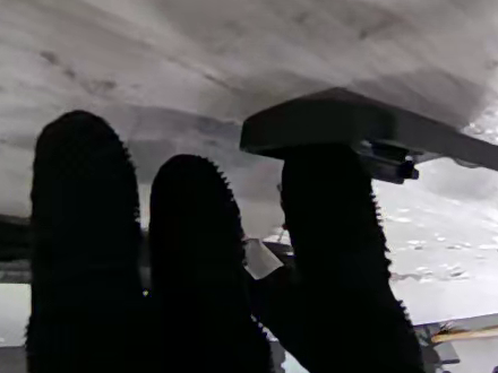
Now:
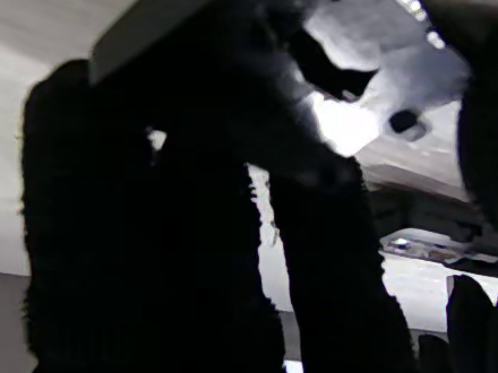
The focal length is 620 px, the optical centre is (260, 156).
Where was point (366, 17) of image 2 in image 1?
moved
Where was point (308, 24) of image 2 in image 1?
moved
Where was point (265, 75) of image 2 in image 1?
moved
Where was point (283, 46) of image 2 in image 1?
moved
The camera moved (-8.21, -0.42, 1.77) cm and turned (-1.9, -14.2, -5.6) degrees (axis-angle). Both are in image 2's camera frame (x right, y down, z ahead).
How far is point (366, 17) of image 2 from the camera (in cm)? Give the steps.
Same point in image 1: it moved, so can't triangulate
Estimated depth ≈ 7.3 cm
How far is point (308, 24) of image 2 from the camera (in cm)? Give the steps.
Same point in image 1: it moved, so can't triangulate
Estimated depth ≈ 7.3 cm
